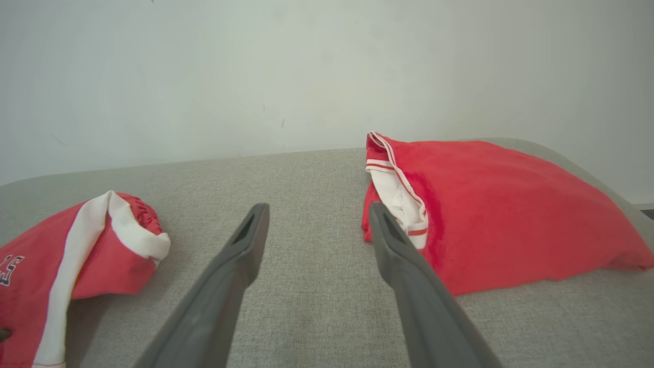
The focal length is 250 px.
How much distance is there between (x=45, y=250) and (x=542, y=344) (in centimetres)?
34.1

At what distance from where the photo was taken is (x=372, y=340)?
0.499ft

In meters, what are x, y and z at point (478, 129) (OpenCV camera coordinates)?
(0.307, -0.107, 0.499)

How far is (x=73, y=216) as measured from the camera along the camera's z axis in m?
0.192

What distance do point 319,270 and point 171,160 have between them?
53.3cm

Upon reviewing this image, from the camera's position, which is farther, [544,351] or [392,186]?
[392,186]

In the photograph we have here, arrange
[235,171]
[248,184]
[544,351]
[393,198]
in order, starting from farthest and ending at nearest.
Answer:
[235,171] > [248,184] > [393,198] > [544,351]

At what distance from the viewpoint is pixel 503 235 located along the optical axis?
0.585 ft

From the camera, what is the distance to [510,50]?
0.421 m

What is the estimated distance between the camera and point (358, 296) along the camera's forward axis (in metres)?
0.174

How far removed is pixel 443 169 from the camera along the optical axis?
0.230m

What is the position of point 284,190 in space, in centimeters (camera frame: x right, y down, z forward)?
(-4.7, 1.0, 28.9)

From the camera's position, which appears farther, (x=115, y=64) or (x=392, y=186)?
(x=115, y=64)

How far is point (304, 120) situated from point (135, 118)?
36.3 cm

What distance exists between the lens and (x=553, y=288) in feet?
0.545

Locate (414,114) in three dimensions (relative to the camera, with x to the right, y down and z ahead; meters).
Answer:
(0.174, -0.134, 0.491)

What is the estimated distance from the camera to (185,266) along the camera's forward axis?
0.685ft

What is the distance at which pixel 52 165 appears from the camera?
60.3cm

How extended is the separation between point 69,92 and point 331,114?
0.550 m

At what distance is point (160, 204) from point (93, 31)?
405mm

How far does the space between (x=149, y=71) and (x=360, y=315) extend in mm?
560

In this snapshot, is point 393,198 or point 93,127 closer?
point 393,198

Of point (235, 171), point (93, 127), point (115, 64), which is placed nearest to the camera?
point (235, 171)
